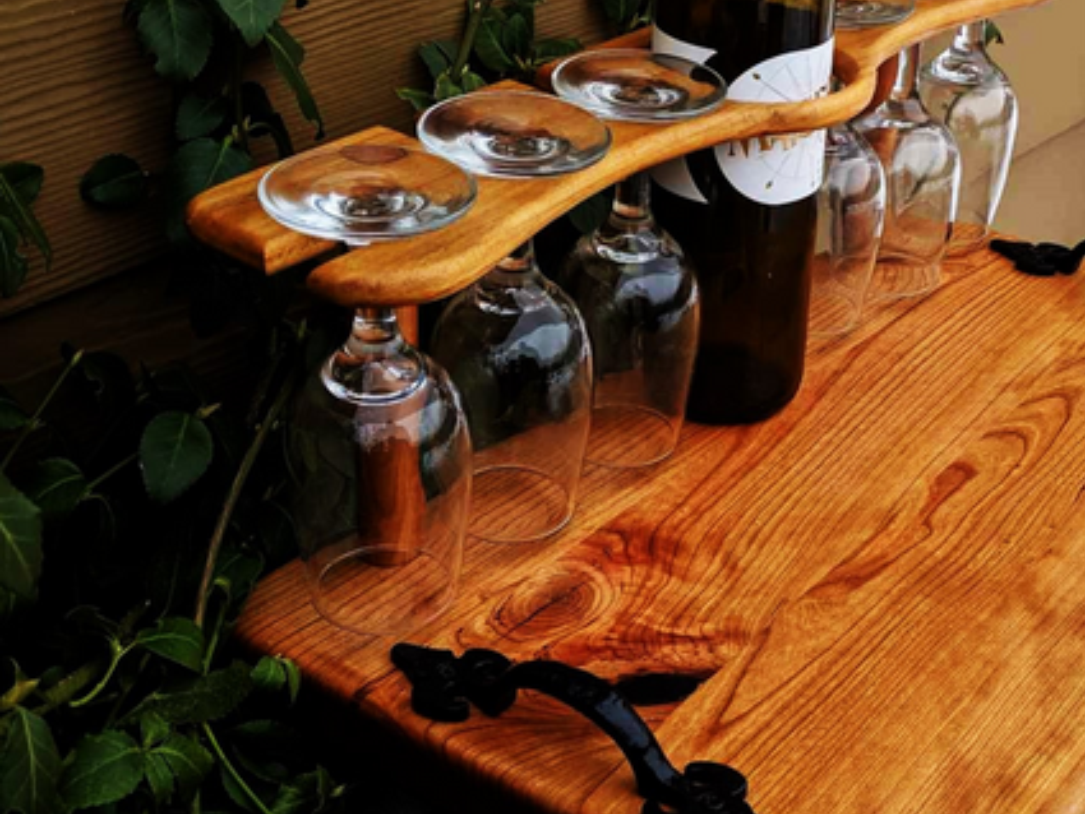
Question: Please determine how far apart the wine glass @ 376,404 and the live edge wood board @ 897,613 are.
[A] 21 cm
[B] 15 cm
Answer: [A] 21 cm

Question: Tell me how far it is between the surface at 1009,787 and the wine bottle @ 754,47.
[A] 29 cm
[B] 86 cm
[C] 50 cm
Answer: [A] 29 cm

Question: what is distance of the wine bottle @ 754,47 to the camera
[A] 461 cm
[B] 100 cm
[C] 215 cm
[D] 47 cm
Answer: [B] 100 cm

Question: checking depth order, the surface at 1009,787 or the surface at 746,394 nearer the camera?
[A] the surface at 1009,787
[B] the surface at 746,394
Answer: [A] the surface at 1009,787

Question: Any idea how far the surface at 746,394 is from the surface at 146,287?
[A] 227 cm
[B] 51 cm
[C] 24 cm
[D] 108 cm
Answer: [C] 24 cm

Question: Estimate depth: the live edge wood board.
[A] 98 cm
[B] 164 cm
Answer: [A] 98 cm

